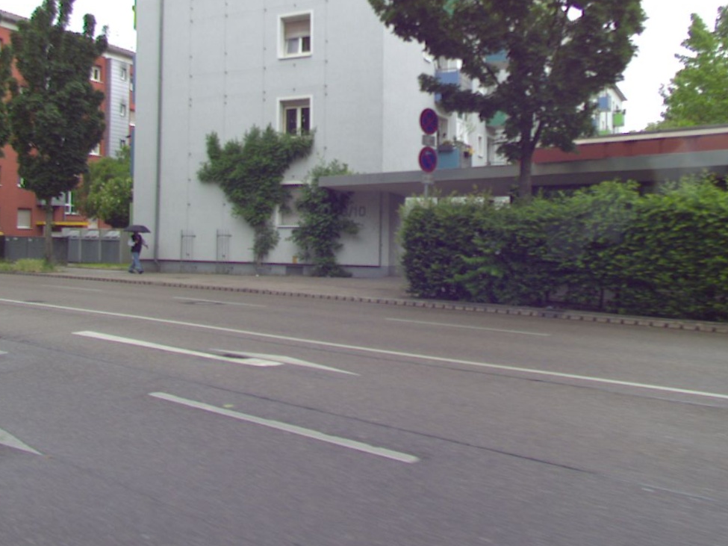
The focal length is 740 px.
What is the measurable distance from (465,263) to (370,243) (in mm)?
8410

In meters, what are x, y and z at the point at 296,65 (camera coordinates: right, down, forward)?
(-2.24, -6.71, 24.32)

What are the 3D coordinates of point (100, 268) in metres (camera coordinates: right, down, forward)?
(-10.62, -0.19, 30.07)

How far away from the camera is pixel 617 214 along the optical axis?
530 inches

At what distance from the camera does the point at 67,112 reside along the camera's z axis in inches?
1038

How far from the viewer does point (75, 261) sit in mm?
36323

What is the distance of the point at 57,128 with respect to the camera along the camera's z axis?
2587 cm

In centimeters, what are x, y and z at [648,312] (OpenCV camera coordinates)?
(504, 67, 1333)

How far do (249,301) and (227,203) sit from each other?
31.6 ft

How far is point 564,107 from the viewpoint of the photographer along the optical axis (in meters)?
15.1

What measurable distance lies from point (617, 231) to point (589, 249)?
1.70 m

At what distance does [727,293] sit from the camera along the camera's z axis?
12.5m

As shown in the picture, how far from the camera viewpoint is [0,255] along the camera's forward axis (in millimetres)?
34667

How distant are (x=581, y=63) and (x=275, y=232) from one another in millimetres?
13053

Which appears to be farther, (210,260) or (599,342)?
(210,260)

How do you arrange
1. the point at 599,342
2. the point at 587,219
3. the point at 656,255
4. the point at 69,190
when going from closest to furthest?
the point at 599,342 < the point at 656,255 < the point at 587,219 < the point at 69,190

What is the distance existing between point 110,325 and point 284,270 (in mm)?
13524

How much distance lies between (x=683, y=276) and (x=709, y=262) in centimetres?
48

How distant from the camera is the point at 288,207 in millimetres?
24913

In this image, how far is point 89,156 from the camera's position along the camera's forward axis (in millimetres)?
27688

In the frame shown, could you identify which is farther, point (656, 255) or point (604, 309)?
point (604, 309)

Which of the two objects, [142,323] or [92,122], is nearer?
[142,323]

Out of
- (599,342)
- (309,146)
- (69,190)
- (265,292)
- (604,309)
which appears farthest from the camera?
(69,190)
